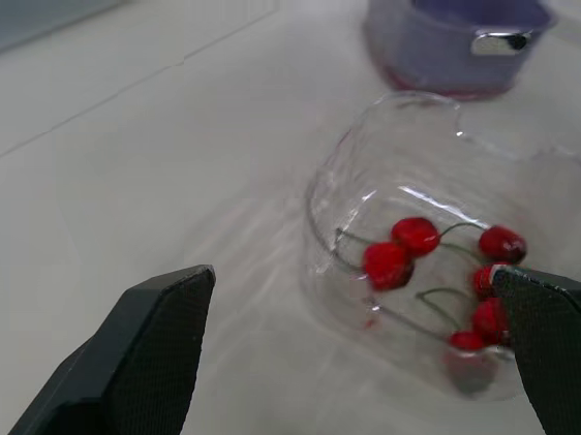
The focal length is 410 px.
Width-wise, the cherry at column 386, row 260 comes in at 0.032m.
